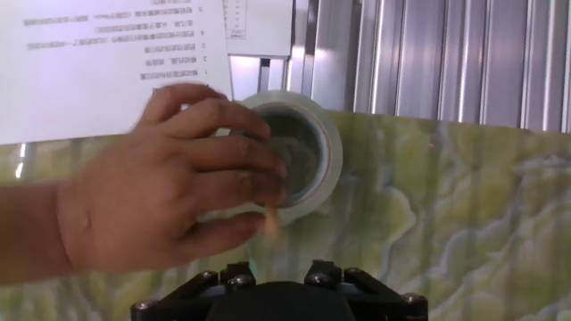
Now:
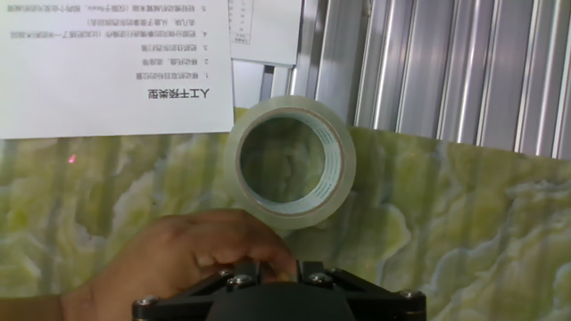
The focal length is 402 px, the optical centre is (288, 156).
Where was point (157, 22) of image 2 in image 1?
[158, 25]
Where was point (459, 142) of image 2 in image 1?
[460, 121]
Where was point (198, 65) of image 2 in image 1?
[197, 62]
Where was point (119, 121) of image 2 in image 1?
[127, 120]
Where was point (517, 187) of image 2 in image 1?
[525, 164]
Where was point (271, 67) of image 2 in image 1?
[267, 60]
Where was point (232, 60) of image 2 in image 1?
[229, 55]
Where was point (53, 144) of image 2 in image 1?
[67, 145]
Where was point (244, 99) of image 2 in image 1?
[243, 92]
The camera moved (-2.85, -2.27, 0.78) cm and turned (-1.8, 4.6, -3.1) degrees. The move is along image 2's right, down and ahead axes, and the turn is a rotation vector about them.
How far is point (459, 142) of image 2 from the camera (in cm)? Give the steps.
Same point in image 1: (460, 121)
Lens distortion: small
Without the rotation = (460, 121) rotated by (1.8, -4.6, 3.1) degrees = (425, 118)
Shift in x = 425 - 459 = -34 px
Pixels from centre = 425 - 288 = 137 px
Depth = (focal length · move right - pixels from centre · move ahead) / shift = (402 · (-2.85) - 137 · 0.78) / (-34) = (-1145.7 - 106.86) / (-34) = -1252.56 / (-34) = 36.8 cm
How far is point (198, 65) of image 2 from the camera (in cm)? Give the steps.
Same point in image 1: (197, 62)
Lens distortion: small
Without the rotation = (197, 62) rotated by (1.8, -4.6, 3.1) degrees = (167, 41)
Shift in x = 167 - 198 = -31 px
Pixels from centre = 167 - 288 = -121 px
Depth = (focal length · move right - pixels from centre · move ahead) / shift = (402 · (-2.85) - (-121) · 0.78) / (-31) = (-1145.7 - (-94.38)) / (-31) = -1051.32 / (-31) = 33.9 cm
